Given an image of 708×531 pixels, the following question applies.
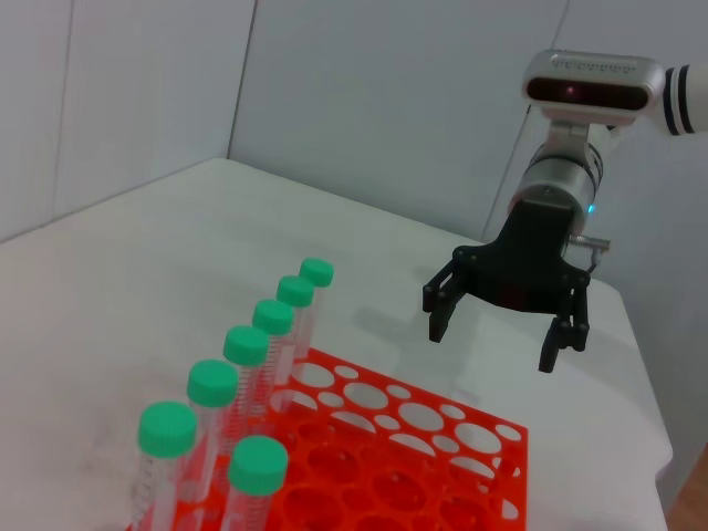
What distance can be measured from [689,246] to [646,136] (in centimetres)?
15.7

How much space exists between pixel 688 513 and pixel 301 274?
57.21 inches

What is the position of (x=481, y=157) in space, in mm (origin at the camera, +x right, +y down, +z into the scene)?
(180, -147, 897)

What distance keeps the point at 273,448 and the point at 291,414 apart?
136mm

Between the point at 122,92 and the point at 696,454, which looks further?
the point at 696,454

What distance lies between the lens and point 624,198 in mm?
876

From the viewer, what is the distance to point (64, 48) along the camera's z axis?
554mm

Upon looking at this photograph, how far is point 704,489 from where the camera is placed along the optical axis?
1.614 m

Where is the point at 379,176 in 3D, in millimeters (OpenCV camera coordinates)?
(46, -127, 928)

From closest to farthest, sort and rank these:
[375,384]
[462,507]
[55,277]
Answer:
[462,507] → [375,384] → [55,277]

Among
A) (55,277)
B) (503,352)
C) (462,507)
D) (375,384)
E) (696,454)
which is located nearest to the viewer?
(462,507)

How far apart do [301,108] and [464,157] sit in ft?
0.749

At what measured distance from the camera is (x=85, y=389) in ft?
1.426

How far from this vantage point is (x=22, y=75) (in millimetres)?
520

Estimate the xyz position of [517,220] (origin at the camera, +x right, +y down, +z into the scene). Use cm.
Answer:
(11.3, -3.2, 44.7)

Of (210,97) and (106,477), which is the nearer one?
(106,477)

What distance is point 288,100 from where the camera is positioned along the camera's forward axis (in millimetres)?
911

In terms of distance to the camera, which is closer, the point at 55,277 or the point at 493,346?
the point at 55,277

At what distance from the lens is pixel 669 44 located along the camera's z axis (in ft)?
2.691

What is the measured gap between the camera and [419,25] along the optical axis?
850 mm

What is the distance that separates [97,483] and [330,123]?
0.638 m

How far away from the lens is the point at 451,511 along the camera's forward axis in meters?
0.356

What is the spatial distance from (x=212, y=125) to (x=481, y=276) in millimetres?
554
